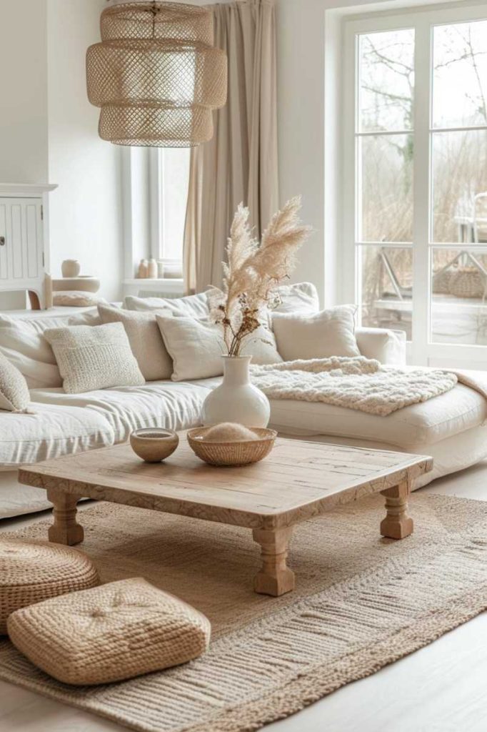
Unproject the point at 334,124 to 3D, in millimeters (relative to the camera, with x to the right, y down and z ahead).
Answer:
(581, -1539, 6504)

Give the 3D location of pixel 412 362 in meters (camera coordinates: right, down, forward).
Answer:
(1.07, -0.02, 6.47)

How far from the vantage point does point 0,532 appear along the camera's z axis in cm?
365

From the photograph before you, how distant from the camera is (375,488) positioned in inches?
126

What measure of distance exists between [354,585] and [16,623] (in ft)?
3.43

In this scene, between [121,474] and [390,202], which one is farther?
[390,202]

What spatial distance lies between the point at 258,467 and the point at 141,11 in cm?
245

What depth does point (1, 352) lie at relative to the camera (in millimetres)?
4270

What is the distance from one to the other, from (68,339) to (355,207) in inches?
105

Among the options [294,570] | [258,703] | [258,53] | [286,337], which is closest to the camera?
[258,703]

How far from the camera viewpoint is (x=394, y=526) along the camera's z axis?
3.54m

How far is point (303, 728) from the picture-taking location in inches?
85.4

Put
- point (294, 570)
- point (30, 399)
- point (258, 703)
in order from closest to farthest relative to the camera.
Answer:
point (258, 703)
point (294, 570)
point (30, 399)

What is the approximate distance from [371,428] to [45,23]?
12.2 feet

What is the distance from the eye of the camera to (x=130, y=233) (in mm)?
7391

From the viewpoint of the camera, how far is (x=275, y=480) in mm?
3172

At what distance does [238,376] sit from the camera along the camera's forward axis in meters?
3.61

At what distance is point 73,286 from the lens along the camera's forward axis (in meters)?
6.43

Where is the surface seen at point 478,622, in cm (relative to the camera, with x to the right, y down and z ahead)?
(64, 70, 278)

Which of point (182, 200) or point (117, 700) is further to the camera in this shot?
point (182, 200)

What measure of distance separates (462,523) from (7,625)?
70.9 inches

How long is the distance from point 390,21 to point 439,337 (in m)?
1.97
